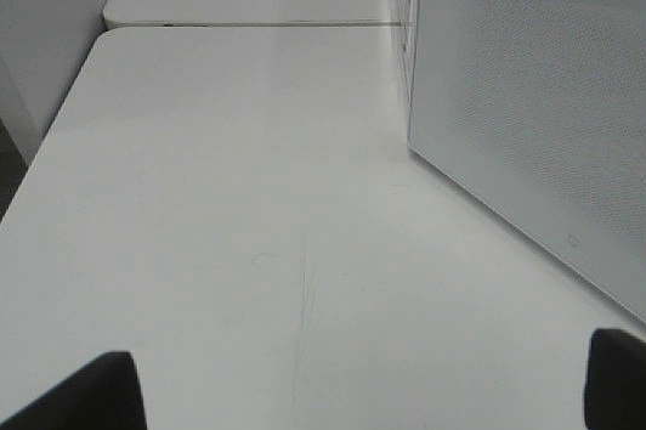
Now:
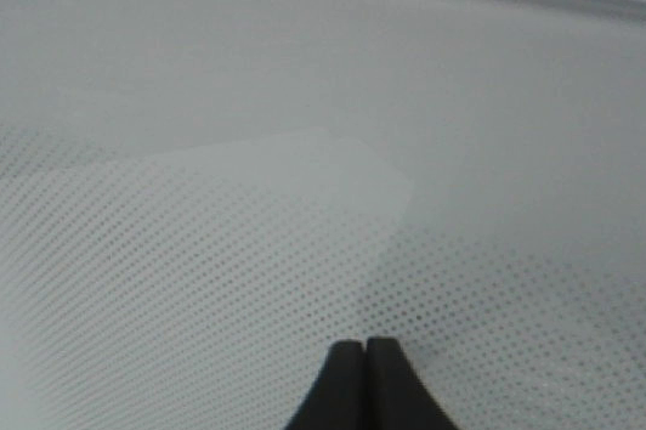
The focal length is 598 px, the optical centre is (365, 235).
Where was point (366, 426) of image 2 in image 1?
on the gripper
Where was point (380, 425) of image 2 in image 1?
on the gripper
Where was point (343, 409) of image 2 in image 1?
on the gripper
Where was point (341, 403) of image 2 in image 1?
on the gripper
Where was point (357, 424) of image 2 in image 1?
on the gripper
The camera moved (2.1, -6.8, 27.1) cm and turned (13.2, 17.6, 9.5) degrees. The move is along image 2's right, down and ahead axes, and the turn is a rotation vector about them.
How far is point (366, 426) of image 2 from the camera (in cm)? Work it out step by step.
Same point in image 1: it moves with the camera, so can't triangulate
Depth ~ 10.1 cm
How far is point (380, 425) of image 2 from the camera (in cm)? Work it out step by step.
Same point in image 1: it moves with the camera, so can't triangulate
Depth ~ 8.9 cm
